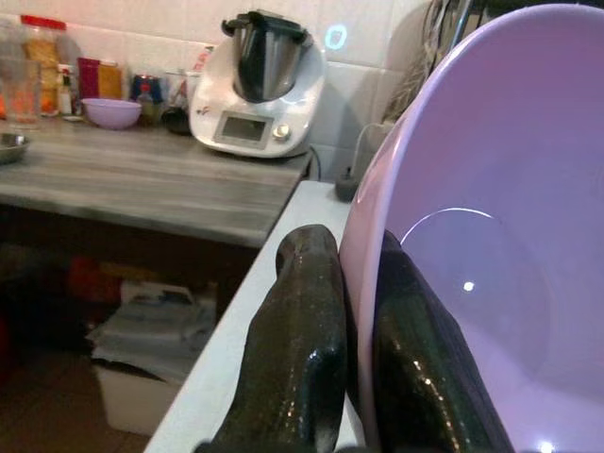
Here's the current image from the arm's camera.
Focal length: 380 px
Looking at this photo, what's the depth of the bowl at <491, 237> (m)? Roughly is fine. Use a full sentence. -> The z-distance from the camera to the bowl at <491, 237> is 0.14 meters.
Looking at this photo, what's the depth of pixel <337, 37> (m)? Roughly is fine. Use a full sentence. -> The z-distance from the camera to pixel <337, 37> is 1.01 meters.
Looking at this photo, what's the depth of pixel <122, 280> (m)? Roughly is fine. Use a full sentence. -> The z-distance from the camera to pixel <122, 280> is 1.07 meters.
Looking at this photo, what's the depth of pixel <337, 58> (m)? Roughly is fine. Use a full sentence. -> The z-distance from the camera to pixel <337, 58> is 1.03 meters.
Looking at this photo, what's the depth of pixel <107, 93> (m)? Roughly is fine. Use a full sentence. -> The z-distance from the camera to pixel <107, 93> is 1.03 meters.
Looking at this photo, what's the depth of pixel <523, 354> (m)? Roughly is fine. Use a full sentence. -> The z-distance from the camera to pixel <523, 354> is 0.14 meters.
